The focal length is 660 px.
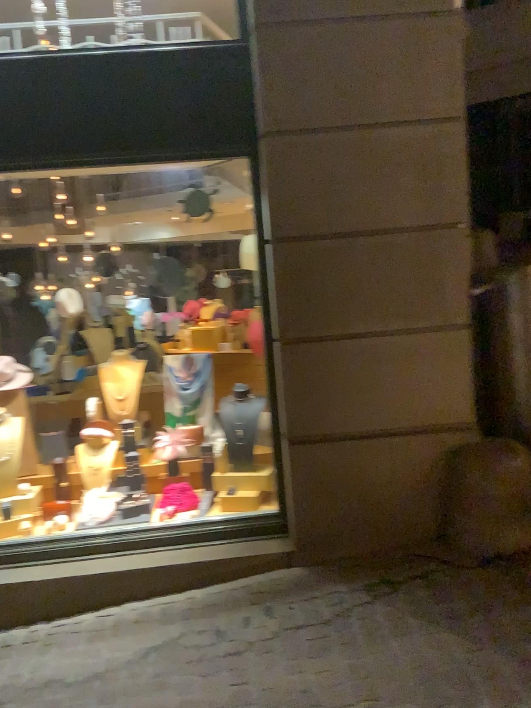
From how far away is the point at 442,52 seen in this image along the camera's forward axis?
9.62ft

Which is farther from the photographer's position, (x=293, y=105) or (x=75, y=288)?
(x=75, y=288)

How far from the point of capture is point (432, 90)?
2.95m

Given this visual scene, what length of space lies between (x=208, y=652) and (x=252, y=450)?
1287mm

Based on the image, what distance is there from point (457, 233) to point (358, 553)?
1583mm

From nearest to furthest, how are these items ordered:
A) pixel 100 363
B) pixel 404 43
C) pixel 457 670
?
pixel 457 670 → pixel 404 43 → pixel 100 363

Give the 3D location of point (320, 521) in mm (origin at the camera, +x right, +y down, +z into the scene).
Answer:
(266, 804, 3206)

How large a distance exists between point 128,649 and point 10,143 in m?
2.29

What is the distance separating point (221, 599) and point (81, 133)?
2229mm

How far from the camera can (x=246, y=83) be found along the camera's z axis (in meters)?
3.05

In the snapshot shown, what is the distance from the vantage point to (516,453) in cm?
305

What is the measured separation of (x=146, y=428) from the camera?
4.04m

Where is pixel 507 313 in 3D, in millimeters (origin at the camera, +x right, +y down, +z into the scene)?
(1228, -204, 3363)

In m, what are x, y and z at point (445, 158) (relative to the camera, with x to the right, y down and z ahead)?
(0.82, -0.89, 3.00)

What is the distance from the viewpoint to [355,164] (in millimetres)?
2988

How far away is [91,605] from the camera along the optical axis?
10.4 feet

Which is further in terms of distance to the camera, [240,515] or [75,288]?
[75,288]

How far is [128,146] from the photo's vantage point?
3060mm

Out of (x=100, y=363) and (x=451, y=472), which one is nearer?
(x=451, y=472)

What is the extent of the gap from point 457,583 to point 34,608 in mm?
1934

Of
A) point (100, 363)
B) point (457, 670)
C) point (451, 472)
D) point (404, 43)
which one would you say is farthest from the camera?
point (100, 363)

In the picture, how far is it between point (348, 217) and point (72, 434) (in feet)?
7.11

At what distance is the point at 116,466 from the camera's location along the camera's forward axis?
12.3ft
